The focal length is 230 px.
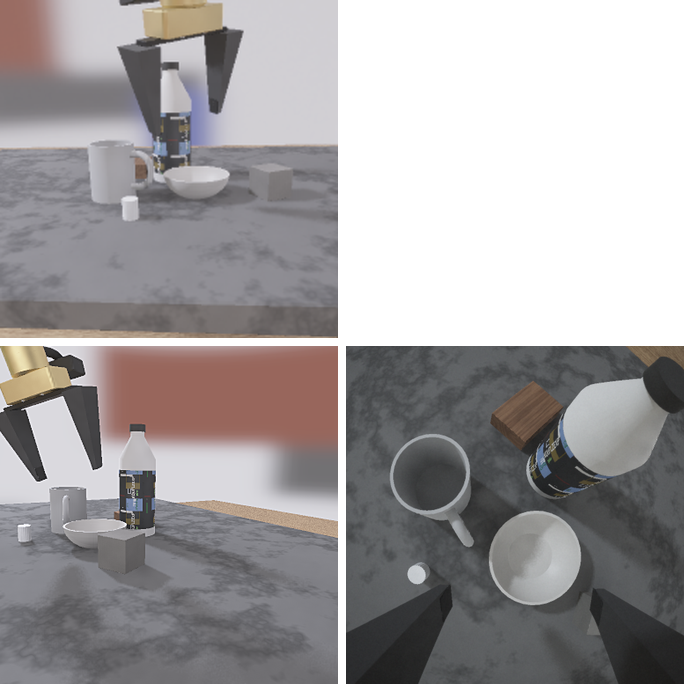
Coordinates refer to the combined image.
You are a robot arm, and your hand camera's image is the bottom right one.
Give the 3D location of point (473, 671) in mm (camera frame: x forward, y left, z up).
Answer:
(251, 54, -201)

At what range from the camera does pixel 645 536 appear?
30.8 cm

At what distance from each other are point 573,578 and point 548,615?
6.7 centimetres

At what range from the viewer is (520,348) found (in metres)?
0.30

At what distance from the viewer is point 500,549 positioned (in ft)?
0.84

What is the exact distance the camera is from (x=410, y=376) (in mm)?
265

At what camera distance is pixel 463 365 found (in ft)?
0.92

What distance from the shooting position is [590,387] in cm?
13.9

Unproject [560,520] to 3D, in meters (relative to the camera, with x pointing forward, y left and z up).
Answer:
(0.249, -0.049, -0.006)

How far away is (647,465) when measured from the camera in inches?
12.55

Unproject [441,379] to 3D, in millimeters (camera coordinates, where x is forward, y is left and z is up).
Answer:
(273, 102, 186)

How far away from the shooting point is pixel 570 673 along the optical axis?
272 mm

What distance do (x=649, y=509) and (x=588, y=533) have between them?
4.51 inches

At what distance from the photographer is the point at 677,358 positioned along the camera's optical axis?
4.332 feet
